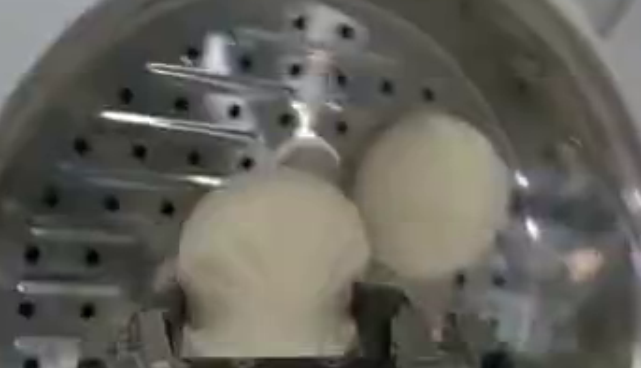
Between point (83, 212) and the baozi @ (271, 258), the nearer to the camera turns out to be the baozi @ (271, 258).
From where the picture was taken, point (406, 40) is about 0.291 m away.
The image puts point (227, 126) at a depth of 0.270 m.
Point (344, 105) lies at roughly 0.289 m from the camera.
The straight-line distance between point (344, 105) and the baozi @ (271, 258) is 0.119 m.
